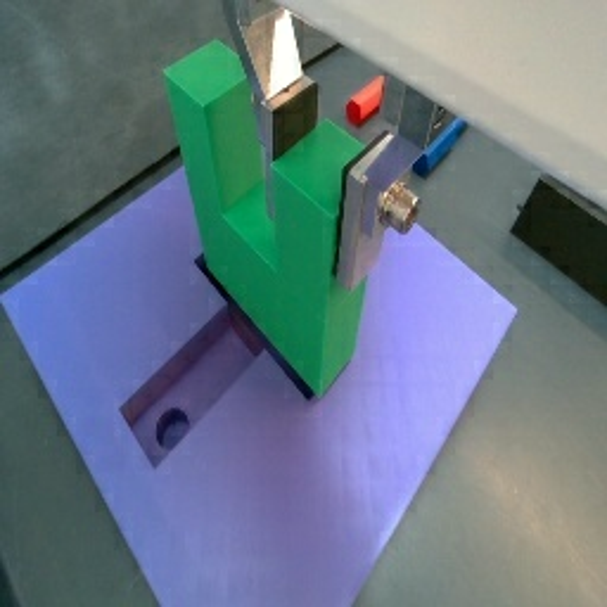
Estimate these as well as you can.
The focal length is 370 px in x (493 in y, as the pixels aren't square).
Estimate the extra distance from the camera to pixel column 155, row 32 compared with pixel column 271, row 551.
[a] 17.4 centimetres [b] 8.3 centimetres
Answer:
[a]
Which has the lower depth value, pixel column 508, row 323 or pixel column 560, row 328?
[a] pixel column 560, row 328 [b] pixel column 508, row 323
Answer:
[b]
Pixel column 596, row 371 vs pixel column 224, row 50: is the first one nearer the camera?
[a] Yes [b] No
Answer:
[b]
Estimate how far from the lens pixel column 311, row 480 is.
[a] 33.5 centimetres [b] 18.5 centimetres [c] 10.2 centimetres
Answer:
[b]
Not the pixel distance, the real one: how far is pixel column 311, row 480 from pixel column 560, row 328?
[a] 24.2 centimetres [b] 12.8 centimetres [c] 6.7 centimetres
Answer:
[a]
